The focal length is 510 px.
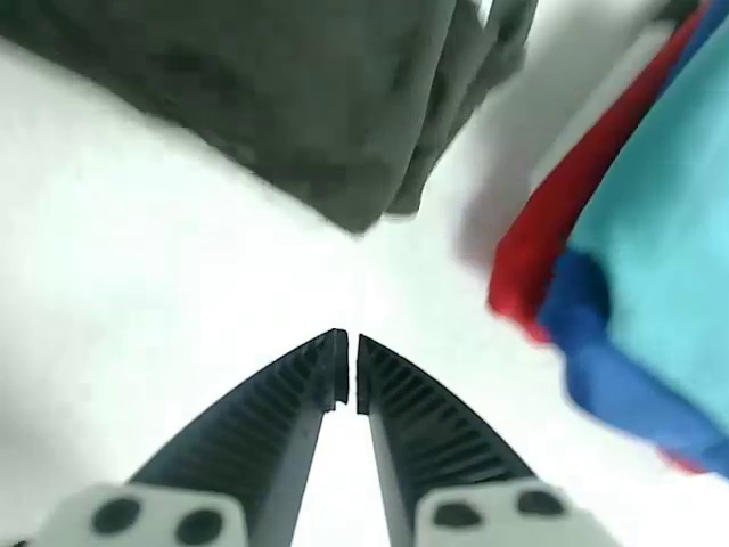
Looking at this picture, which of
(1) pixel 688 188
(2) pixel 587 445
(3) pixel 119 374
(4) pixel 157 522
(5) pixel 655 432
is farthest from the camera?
(2) pixel 587 445

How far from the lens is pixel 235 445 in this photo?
0.297 feet

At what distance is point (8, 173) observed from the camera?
0.571ft

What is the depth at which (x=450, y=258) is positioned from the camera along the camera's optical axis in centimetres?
20.1

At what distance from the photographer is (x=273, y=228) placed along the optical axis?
0.189 m

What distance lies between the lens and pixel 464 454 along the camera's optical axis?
0.089m

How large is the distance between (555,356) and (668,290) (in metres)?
0.090

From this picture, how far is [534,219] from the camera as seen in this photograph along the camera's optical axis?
17.4cm

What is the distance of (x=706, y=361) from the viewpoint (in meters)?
0.137

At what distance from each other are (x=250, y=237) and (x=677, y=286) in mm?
137

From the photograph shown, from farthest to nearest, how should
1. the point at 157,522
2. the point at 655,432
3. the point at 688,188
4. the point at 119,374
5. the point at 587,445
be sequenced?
the point at 587,445
the point at 119,374
the point at 655,432
the point at 688,188
the point at 157,522

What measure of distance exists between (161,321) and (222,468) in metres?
0.119

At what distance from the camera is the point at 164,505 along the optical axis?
7.2 cm

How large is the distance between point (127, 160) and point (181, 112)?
25 millimetres

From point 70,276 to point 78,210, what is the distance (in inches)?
0.94

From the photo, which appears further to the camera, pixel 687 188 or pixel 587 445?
pixel 587 445

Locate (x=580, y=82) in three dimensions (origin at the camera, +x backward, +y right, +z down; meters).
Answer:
(-0.194, 0.077, -0.072)

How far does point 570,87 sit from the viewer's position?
0.194 meters

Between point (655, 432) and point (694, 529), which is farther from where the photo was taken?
point (694, 529)

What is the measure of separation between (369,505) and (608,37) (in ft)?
0.682

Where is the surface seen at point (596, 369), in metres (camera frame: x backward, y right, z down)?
(-0.151, 0.064, 0.028)

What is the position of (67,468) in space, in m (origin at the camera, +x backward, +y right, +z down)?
(-0.196, -0.117, 0.074)

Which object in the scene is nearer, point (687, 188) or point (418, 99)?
point (687, 188)
